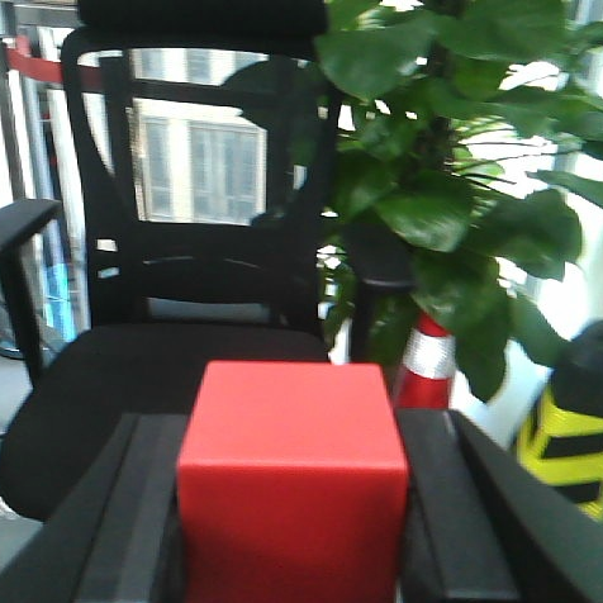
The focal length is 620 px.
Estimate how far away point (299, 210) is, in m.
1.11
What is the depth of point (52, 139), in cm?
151.9
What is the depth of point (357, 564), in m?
0.09
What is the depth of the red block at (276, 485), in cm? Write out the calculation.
Real size: about 3.1 cm
Endpoints: (179, 485), (406, 485)
Apparent size = 406 - 179 = 227 px
Depth = focal length * real size / apparent size = 620 * 3.1 / 227 = 8.5 cm
